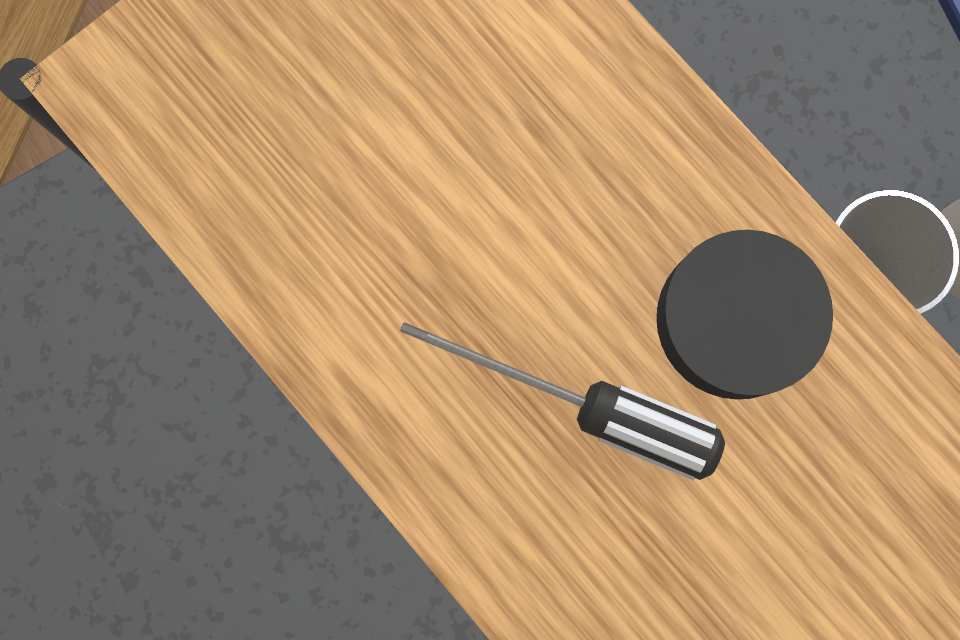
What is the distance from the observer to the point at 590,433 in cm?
39.0

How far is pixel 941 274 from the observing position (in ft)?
2.09

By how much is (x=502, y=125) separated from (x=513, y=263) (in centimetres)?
5.5

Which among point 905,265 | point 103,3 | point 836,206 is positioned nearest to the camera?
point 905,265

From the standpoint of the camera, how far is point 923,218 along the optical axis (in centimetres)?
64.2

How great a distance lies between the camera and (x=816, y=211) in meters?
0.42

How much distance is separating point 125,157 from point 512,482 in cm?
19.3

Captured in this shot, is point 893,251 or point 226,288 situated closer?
point 226,288

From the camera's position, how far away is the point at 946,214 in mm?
707

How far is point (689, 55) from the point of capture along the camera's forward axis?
29.29 inches

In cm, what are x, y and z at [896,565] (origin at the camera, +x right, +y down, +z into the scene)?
(15.2, 9.0, 39.6)

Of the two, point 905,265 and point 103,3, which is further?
point 103,3

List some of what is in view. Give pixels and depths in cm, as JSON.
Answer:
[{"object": "cap", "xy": [744, 315], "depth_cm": 38.9}]

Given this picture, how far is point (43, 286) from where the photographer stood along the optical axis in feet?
2.35

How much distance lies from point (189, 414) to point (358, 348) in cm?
33.5

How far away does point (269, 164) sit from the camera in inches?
16.44

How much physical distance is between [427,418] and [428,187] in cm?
8.8

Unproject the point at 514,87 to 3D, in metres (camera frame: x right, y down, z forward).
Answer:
(0.013, -0.091, 0.423)
